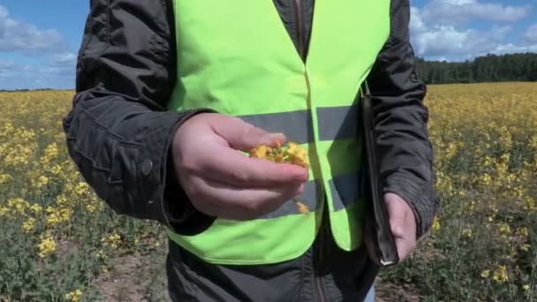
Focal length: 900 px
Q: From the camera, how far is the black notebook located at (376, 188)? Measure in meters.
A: Approximately 1.477 m
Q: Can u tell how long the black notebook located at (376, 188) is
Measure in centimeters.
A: Approximately 30.0 cm
